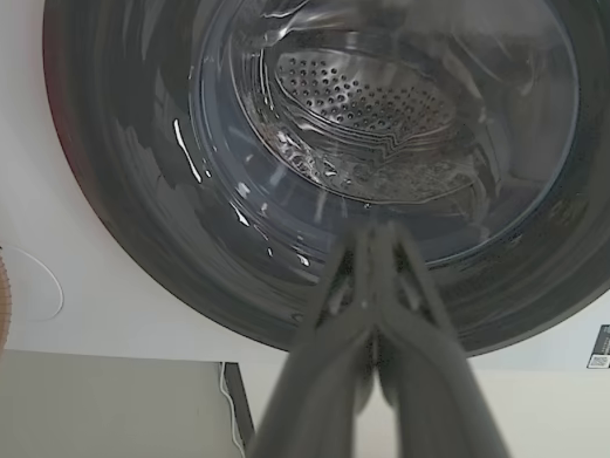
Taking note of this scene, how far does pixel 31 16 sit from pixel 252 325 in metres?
0.310

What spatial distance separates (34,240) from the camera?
57.7 centimetres

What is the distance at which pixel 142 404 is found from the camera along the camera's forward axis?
1128mm

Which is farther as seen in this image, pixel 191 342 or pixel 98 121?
pixel 191 342

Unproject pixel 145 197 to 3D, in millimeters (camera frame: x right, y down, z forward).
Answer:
(-126, -27, 474)

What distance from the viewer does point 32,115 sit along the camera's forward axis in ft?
1.591

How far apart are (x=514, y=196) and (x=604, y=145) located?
0.086 meters

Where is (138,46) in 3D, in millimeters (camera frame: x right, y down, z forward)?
(-117, -130, 404)

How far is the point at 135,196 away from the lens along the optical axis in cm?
47.3

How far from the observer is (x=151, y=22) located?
15.50 inches

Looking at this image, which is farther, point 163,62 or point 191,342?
point 191,342

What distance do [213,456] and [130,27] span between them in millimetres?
1256

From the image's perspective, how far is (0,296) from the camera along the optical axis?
524 mm

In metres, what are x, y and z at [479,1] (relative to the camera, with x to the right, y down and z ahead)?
(0.123, -0.162, 0.377)

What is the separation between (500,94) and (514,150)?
1.92 inches

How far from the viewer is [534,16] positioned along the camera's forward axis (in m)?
0.366

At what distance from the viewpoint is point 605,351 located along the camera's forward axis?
555mm

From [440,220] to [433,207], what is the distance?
0.043 feet

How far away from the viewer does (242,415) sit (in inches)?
60.28

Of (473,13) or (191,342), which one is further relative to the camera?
(191,342)

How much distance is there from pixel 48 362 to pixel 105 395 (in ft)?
0.615
